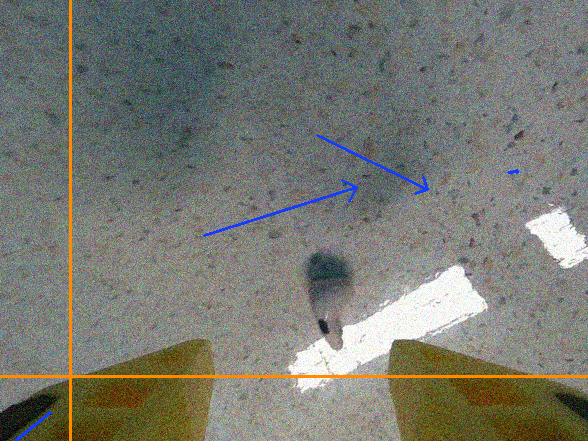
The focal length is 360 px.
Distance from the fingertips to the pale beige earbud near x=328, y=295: 3.2 cm.
